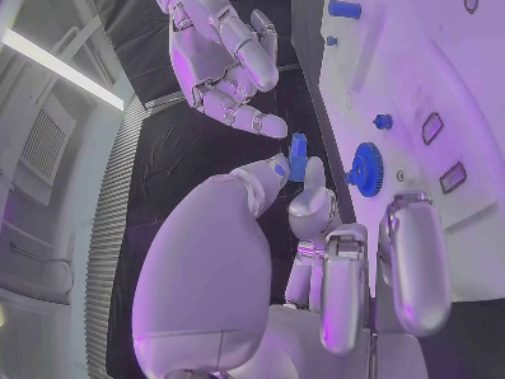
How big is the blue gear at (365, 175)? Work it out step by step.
Real span ≈ 5.1 cm
Endpoints: (359, 191), (377, 148)
Span in the image = √((377 - 359)² + (191 - 148)²) = 47 px
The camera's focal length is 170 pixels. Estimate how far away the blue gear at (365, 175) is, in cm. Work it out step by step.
Depth = focal length · real span / span in the image = 170 · 5.1 / 47 = 18.4 cm
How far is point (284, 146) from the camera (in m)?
0.866
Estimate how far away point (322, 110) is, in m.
0.372
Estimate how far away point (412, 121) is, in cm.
12.1
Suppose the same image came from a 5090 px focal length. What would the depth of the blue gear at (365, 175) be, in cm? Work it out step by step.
Depth = focal length · real span / span in the image = 5090 · 5.1 / 47 = 552.3 cm
